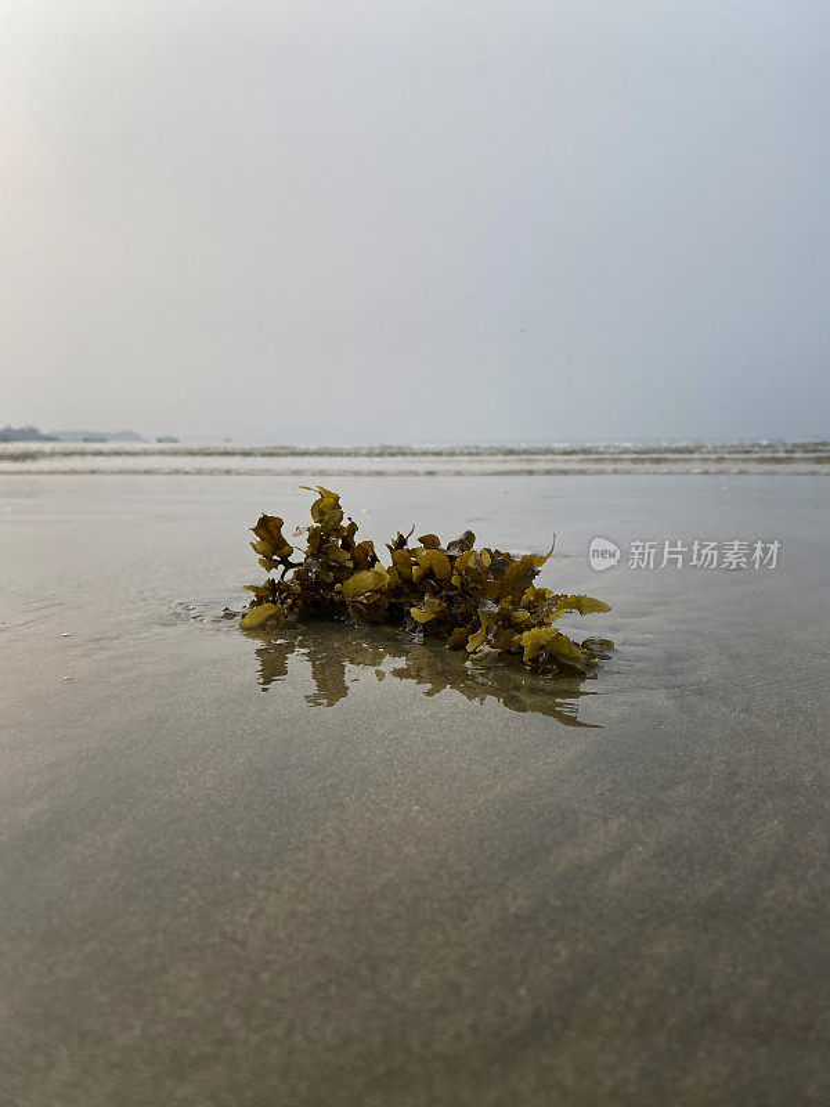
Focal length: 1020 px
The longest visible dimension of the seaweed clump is 230 millimeters.
